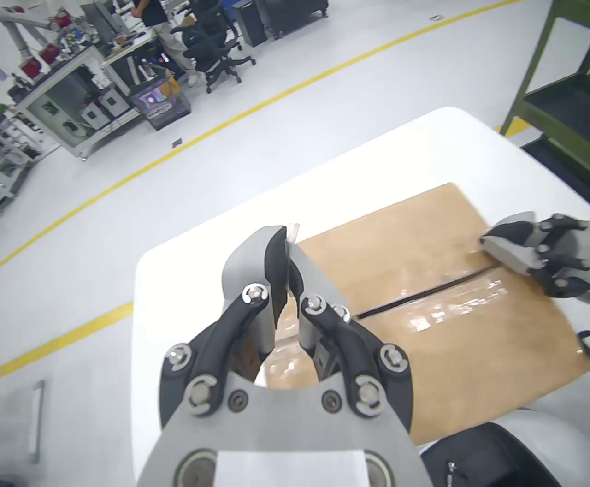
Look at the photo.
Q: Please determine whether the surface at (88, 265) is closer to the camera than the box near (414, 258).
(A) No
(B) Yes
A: (A)
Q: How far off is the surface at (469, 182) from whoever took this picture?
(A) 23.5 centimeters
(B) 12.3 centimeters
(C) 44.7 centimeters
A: (C)
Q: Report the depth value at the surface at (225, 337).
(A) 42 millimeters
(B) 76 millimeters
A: (B)
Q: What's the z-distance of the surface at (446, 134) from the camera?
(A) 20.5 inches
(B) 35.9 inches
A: (A)
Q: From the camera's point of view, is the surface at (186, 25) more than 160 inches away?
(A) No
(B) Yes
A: (A)
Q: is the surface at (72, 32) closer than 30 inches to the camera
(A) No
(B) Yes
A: (A)
